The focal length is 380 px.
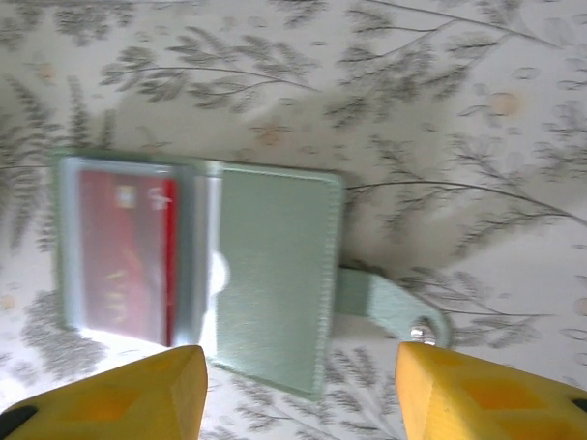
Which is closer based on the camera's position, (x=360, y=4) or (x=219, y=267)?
(x=360, y=4)

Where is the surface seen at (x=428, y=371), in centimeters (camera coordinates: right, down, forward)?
(2.6, 3.0, 7.3)

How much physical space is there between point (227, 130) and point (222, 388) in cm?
13.6

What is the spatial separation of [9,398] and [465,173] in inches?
12.13

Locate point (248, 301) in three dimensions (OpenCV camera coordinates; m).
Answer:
(-0.022, 0.039, 0.184)

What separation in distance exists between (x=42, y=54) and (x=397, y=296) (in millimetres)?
216

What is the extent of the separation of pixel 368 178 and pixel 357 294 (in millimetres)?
52

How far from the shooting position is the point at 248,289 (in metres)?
0.18

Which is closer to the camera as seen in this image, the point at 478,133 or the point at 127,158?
the point at 478,133

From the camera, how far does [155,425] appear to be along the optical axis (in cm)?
6.3

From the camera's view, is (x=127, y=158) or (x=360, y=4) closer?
(x=360, y=4)

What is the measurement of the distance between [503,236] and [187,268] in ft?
0.48

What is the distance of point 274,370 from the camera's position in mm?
188

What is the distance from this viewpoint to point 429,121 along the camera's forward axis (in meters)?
0.15

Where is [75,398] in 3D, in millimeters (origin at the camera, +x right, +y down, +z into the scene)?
(-38, 32, 66)

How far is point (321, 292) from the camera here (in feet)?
0.57

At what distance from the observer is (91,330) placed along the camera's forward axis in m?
0.20

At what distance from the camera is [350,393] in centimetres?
18.5

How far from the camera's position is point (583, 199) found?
145 mm

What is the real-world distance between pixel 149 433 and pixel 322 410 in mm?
149

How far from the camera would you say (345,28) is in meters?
0.16
